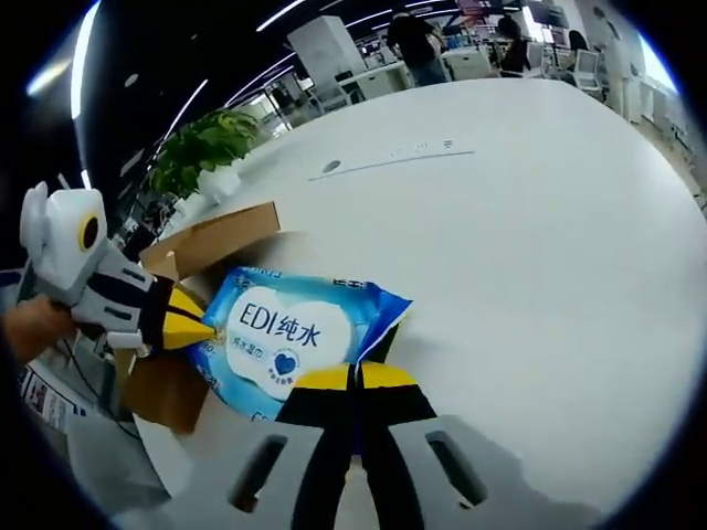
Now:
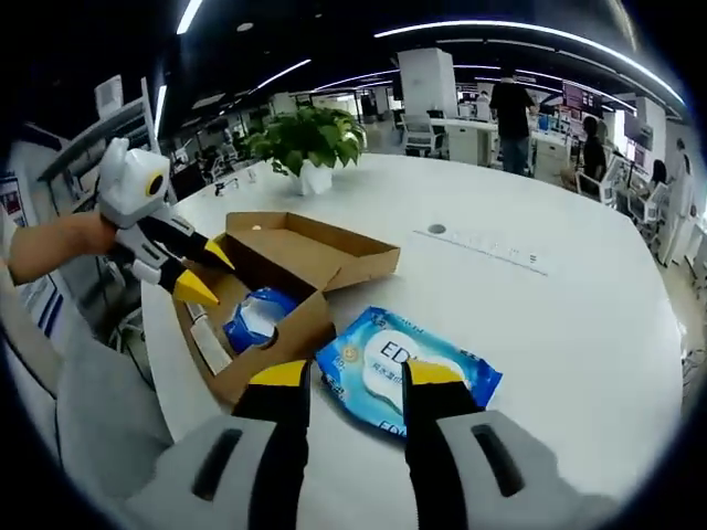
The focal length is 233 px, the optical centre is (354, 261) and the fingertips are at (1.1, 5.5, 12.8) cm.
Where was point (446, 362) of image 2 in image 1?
[317, 308]
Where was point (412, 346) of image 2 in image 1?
[272, 300]
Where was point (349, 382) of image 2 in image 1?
[220, 369]
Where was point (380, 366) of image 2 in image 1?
[240, 339]
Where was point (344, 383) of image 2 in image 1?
[215, 372]
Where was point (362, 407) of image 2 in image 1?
[237, 396]
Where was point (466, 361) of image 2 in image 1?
[349, 295]
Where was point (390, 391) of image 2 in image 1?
[252, 370]
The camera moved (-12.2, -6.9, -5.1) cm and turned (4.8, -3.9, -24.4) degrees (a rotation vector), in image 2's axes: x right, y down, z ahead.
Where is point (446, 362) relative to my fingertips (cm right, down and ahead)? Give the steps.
In image 1: (317, 308)
Lens distortion: too large to triangulate
Estimated depth ≈ 20.5 cm
Right of the camera ≈ 9.3 cm
Down from the camera ≈ 10.2 cm
From the fingertips = (right, down, depth) - fingertips = (9.3, 10.2, 20.5) - (1.1, 5.5, 12.8) = (8.2, 4.7, 7.7) cm
If I closed now, would that point be between the fingertips? no
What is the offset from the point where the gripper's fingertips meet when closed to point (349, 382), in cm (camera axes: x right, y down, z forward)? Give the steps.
In image 1: (220, 369)
Lens distortion: too large to triangulate
Estimated depth ≈ 20.5 cm
Right of the camera ≈ -0.5 cm
Down from the camera ≈ 11.8 cm
From the fingertips = (right, down, depth) - fingertips = (-0.5, 11.8, 20.5) - (1.1, 5.5, 12.8) = (-1.6, 6.3, 7.7) cm
If I closed now, would that point be between the fingertips? no
